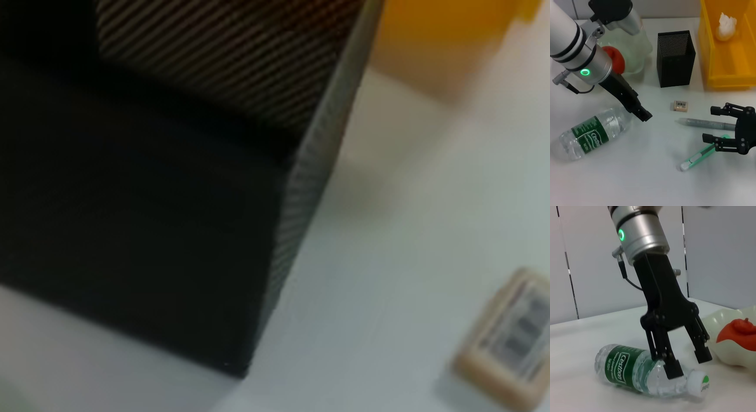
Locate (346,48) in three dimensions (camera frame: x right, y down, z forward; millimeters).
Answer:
(12, -27, 183)

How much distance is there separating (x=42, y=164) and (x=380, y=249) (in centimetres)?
11.4

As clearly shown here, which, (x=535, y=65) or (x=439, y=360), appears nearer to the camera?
(x=439, y=360)

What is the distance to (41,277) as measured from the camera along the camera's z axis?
25.1 centimetres

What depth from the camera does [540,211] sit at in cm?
29.6

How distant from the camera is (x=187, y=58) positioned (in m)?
0.277

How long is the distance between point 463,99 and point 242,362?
110 millimetres

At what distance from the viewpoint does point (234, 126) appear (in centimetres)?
29.6

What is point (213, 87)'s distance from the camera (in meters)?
0.285

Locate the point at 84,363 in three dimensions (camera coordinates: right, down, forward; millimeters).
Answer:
(-47, 39, 263)

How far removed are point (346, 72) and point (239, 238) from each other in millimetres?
38

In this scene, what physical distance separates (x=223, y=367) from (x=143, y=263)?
0.049 m

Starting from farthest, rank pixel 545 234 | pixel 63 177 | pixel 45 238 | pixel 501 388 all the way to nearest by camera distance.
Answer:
pixel 545 234
pixel 501 388
pixel 45 238
pixel 63 177

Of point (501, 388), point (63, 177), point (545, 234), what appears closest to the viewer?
point (63, 177)

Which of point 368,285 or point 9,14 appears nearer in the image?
point 9,14

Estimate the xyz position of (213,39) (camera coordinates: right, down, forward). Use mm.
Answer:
(-15, -42, 267)

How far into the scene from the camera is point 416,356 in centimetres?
27.2

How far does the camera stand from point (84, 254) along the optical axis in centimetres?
23.0

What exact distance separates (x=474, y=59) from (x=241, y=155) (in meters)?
0.166

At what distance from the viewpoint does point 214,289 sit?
0.221m

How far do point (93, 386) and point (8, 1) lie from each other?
0.096m

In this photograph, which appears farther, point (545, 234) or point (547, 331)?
point (545, 234)

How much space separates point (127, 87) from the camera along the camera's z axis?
29.9 cm
